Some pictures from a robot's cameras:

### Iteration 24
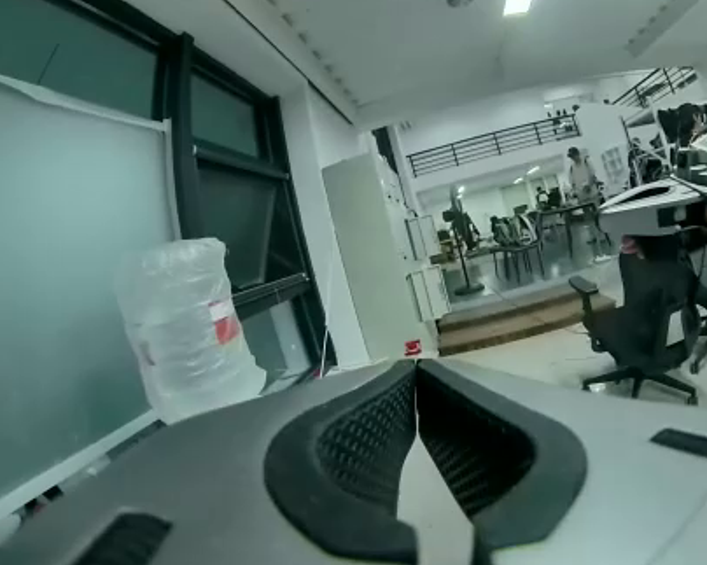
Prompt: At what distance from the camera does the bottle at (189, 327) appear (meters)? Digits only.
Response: 0.57

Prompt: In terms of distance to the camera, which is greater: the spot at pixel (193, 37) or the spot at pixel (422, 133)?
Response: spot at pixel (422, 133)

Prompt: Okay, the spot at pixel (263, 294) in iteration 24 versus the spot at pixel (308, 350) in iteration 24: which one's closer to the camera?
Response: spot at pixel (263, 294) in iteration 24

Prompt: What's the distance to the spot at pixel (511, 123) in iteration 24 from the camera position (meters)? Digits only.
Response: 4.92


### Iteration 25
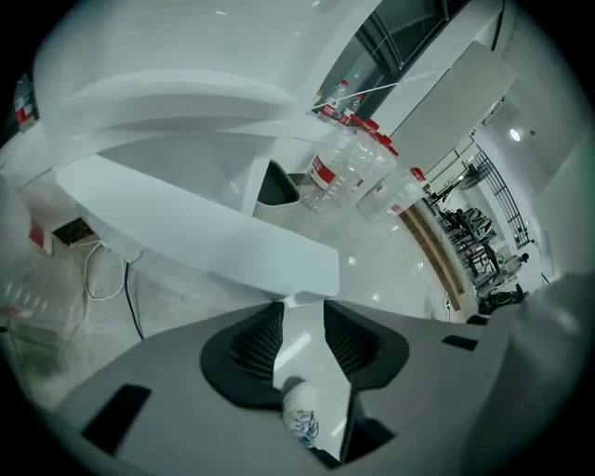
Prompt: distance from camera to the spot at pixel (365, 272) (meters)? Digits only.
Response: 0.71

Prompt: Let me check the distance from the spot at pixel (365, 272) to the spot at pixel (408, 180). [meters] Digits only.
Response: 0.68

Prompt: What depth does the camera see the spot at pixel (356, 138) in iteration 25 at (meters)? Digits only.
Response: 0.49

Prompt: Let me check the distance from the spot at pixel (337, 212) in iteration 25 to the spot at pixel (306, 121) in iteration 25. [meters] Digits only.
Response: 0.56

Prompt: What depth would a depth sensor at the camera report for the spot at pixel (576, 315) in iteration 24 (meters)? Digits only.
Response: 1.90

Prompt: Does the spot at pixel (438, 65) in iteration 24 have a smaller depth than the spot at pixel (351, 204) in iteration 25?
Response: No

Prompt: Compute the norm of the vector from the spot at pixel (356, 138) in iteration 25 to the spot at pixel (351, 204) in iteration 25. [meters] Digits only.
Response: 0.51

